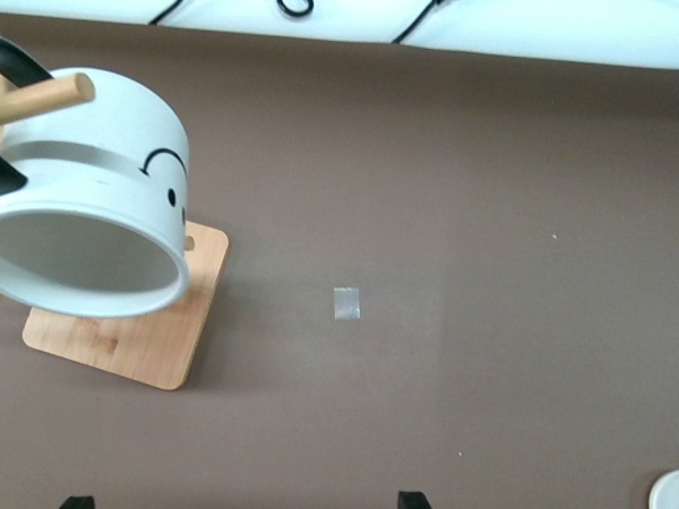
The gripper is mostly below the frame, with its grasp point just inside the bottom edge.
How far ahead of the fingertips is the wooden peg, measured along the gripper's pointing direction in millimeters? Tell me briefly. 18 mm in the pointing direction.
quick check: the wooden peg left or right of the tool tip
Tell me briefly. left
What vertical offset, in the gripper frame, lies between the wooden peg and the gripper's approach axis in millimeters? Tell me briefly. Looks like 132 mm up.
